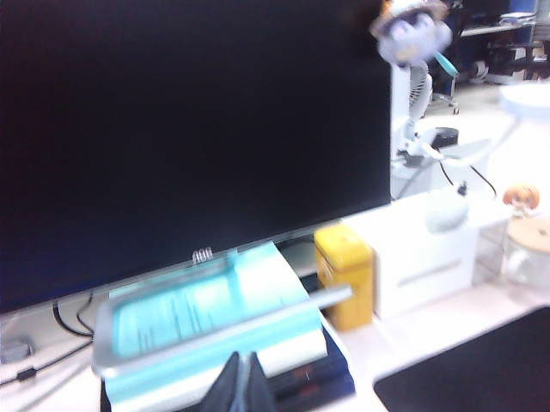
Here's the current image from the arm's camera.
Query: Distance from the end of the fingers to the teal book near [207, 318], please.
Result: 427 mm
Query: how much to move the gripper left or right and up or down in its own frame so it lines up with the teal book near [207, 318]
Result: 89 mm to the left / 304 mm down
